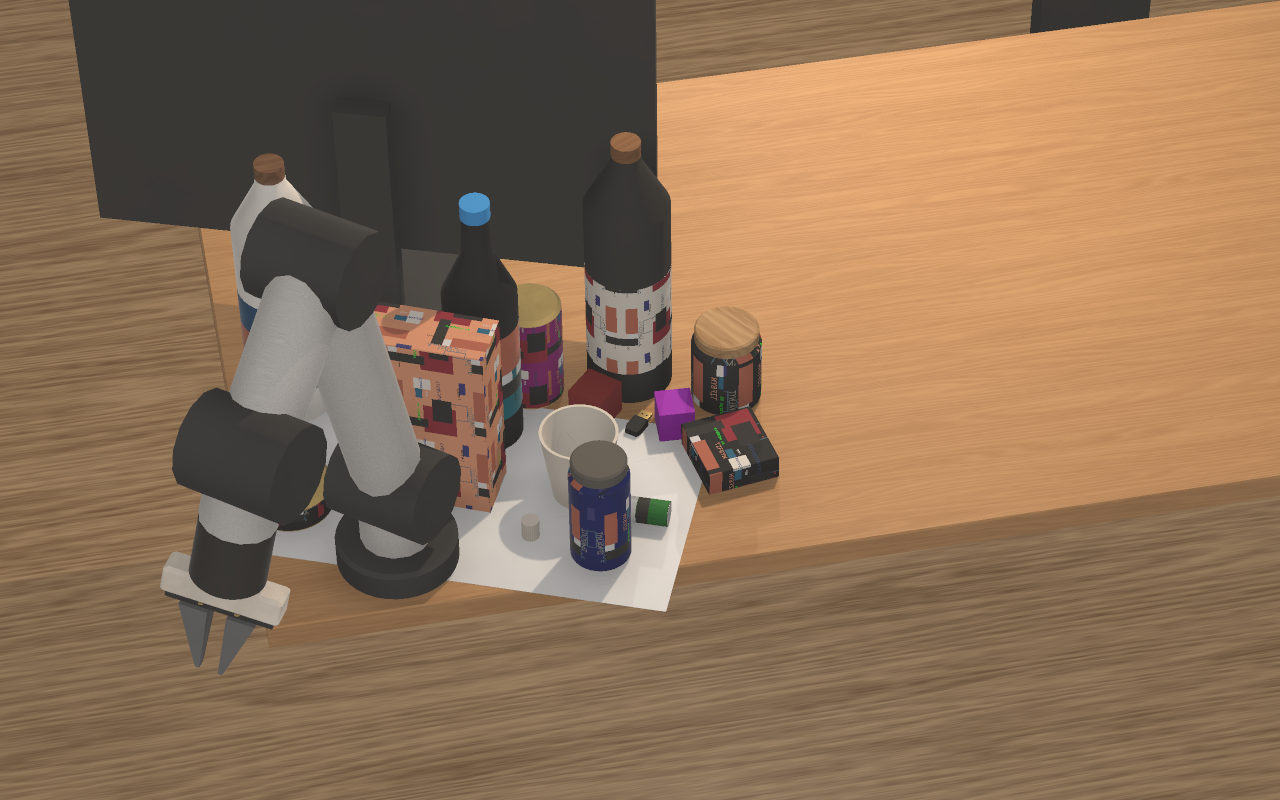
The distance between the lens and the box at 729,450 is 3.73 meters.
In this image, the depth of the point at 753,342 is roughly 3.75 meters.
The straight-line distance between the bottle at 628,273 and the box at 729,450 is 0.21 meters.
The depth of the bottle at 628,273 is 3.70 meters.
